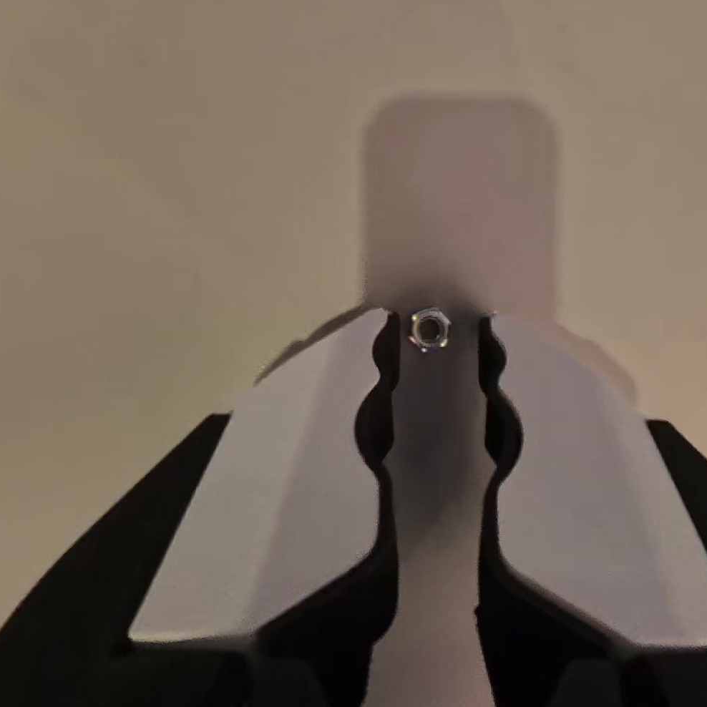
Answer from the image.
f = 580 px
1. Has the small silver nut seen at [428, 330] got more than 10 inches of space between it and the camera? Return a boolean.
False
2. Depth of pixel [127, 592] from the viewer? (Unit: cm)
The depth is 7.1 centimetres.
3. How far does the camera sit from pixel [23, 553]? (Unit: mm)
Close to 157 millimetres.
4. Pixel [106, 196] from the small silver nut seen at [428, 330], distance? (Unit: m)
0.084 metres or so.
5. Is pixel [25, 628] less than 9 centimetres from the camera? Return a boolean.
True
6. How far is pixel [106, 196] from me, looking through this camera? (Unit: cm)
About 15.1 centimetres from the camera.
